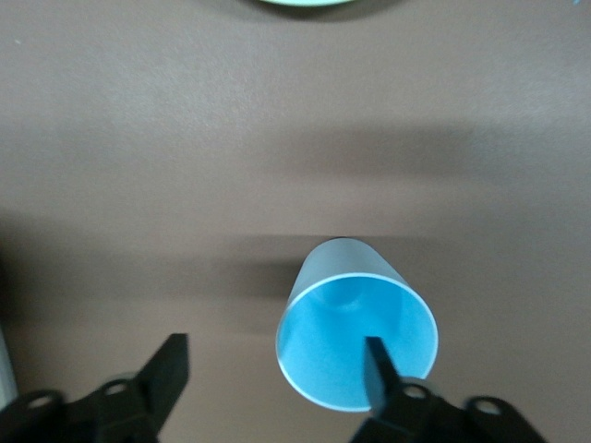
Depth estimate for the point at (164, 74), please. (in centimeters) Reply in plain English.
The distance from the camera to the point at (164, 74) comes out to 21.5 centimetres.
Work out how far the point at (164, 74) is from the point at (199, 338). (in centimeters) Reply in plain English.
The Euclidean distance from the point at (164, 74) to the point at (199, 338) measures 18.4 centimetres.
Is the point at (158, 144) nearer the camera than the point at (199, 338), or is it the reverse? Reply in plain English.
Between the point at (199, 338) and the point at (158, 144), the nearer to the camera turns out to be the point at (158, 144).
